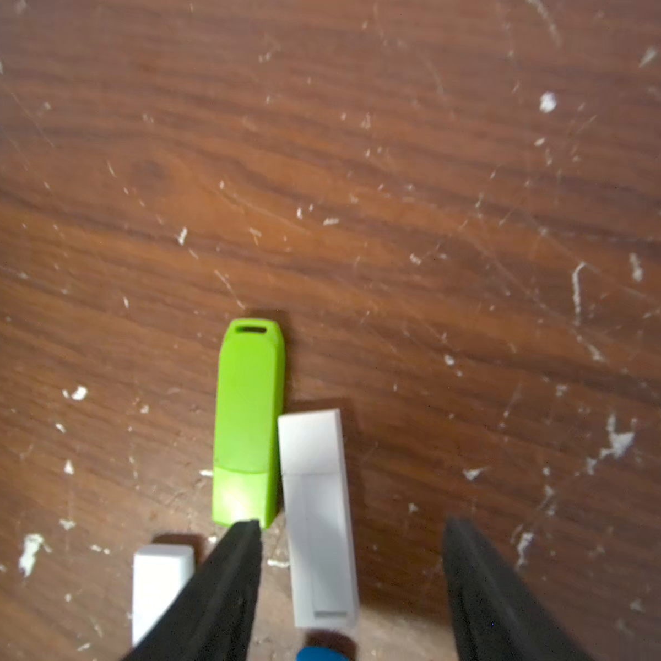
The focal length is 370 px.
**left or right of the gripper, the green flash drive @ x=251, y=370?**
left

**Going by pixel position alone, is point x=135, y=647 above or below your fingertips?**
below

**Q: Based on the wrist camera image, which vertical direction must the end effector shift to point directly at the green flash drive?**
up

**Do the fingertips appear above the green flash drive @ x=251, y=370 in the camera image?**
no

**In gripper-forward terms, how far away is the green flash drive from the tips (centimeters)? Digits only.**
3.6

